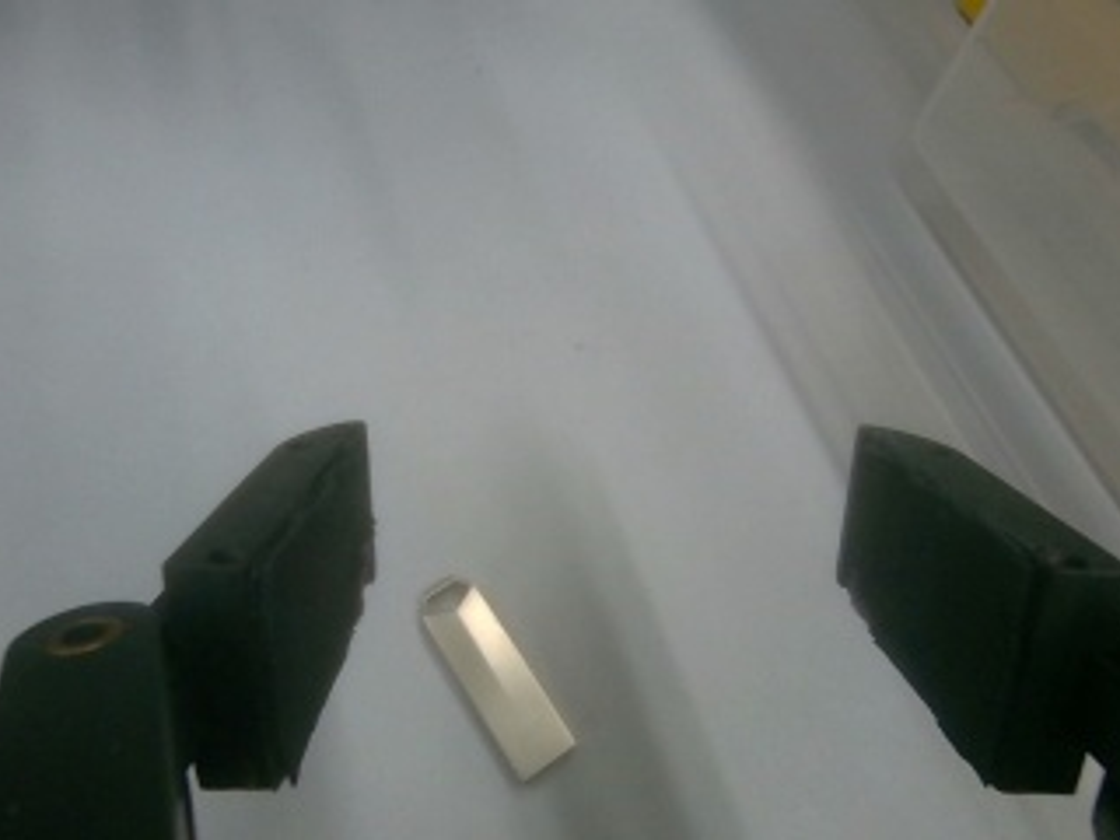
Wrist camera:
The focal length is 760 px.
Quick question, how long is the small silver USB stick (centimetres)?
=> ~4 cm
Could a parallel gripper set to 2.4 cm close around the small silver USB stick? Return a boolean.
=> true
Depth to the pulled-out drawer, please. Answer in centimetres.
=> ~20 cm
